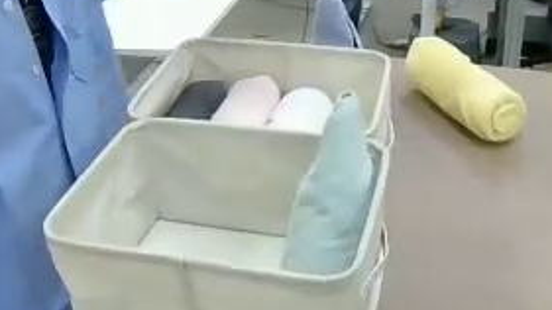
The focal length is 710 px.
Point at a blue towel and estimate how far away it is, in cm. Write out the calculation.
Pixel: (336, 191)
Endpoints: (303, 178), (371, 195)
Apparent size = √((371 − 303)² + (195 − 178)²) = 70 px
True size ≈ 6.5 cm
Depth = focal length × true size / apparent size = 710 × 6.5 / 70 = 65.9 cm
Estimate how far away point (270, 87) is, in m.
0.924
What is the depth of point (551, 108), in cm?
105.3
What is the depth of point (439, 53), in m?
1.041
